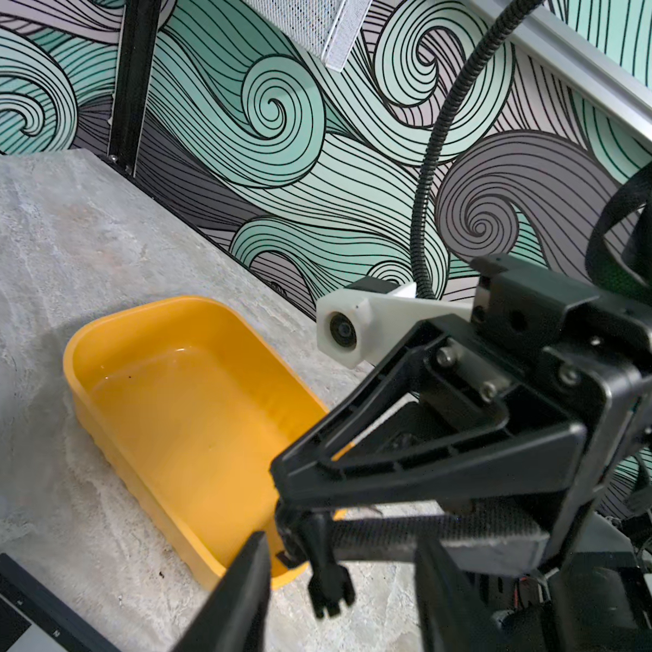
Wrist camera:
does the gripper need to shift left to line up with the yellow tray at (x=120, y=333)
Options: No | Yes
Yes
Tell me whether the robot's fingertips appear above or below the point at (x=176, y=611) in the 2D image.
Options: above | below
above
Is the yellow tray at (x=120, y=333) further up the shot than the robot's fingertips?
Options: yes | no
yes
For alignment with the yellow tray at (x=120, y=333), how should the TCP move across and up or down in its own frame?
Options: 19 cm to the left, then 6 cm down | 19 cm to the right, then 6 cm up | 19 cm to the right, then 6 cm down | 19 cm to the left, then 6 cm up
19 cm to the left, then 6 cm down
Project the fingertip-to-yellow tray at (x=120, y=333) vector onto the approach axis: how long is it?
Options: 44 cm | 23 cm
23 cm
